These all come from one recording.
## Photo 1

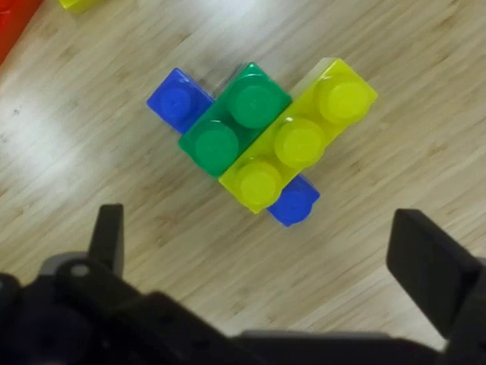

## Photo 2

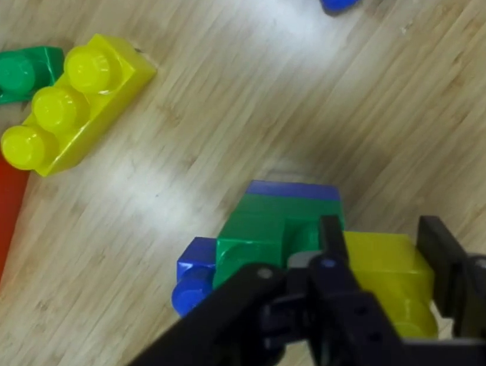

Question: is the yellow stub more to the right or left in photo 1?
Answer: right

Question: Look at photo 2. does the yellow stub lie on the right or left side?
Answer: left

